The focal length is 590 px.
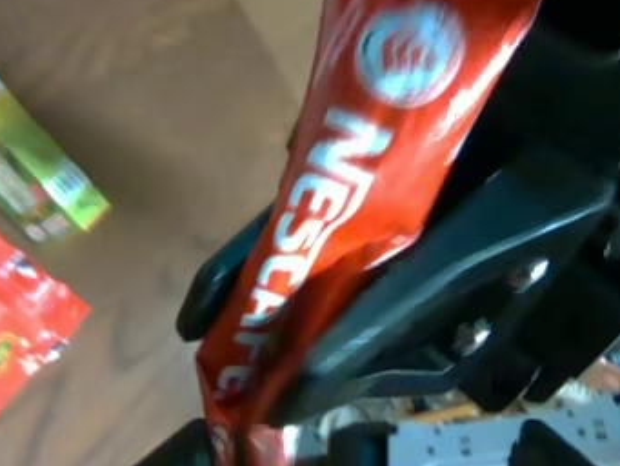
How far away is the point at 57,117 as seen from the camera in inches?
21.54

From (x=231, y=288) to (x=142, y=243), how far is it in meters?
0.513

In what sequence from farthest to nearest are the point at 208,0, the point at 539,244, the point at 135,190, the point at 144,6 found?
1. the point at 208,0
2. the point at 144,6
3. the point at 135,190
4. the point at 539,244

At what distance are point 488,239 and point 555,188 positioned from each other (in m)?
0.024

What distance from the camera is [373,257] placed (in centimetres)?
9.3

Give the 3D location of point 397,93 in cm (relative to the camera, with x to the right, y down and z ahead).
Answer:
(1.2, -2.0, 8.3)

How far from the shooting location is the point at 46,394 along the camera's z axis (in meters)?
0.451

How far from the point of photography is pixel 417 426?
0.486 m

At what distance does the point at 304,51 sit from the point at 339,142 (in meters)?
0.914

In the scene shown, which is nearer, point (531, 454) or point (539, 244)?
point (531, 454)

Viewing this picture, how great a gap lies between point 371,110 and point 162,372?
508 millimetres

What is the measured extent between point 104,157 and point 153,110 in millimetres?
109

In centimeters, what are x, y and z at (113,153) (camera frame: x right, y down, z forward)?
(-18.9, -7.7, 59.2)

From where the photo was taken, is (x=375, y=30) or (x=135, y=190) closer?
(x=375, y=30)

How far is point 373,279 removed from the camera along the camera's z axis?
0.093 meters

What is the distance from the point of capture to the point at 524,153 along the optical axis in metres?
0.123

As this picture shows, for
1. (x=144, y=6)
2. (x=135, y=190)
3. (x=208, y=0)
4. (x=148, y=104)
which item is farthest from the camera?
(x=208, y=0)

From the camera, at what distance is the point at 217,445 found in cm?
9.0

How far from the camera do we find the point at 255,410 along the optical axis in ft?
0.298

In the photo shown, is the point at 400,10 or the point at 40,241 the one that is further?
the point at 40,241

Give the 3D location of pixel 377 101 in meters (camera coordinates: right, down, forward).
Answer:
(0.010, -0.019, 0.084)

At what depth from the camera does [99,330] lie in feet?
1.673

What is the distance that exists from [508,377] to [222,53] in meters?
0.755
